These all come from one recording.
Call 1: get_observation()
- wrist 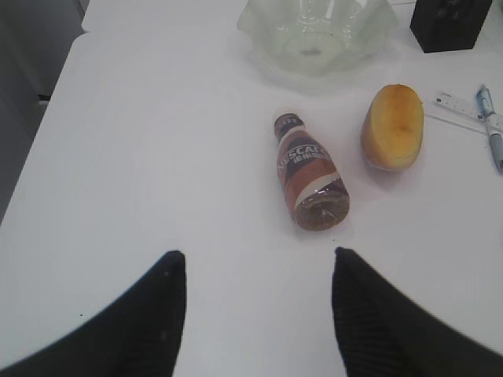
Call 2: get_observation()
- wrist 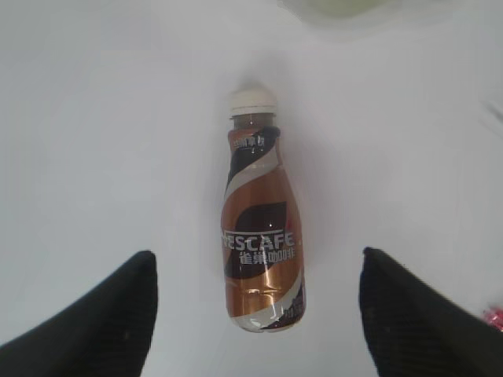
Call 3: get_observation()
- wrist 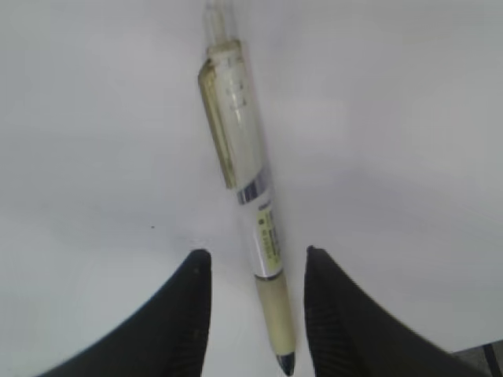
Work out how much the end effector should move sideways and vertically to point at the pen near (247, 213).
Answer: Left by 0.4 centimetres; up by 1.2 centimetres.
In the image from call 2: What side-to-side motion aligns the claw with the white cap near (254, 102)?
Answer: Left by 0.2 centimetres.
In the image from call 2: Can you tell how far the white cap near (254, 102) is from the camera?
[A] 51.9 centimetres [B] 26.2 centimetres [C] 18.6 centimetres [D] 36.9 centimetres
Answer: B
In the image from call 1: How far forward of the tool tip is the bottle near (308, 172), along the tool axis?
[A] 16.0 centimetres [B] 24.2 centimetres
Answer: B
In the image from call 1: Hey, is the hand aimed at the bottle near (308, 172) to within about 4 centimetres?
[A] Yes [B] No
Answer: B
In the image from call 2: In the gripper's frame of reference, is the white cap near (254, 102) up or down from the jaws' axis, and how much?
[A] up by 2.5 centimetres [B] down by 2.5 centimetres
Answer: A
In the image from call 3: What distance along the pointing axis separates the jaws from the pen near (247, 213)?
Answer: 2.0 centimetres.
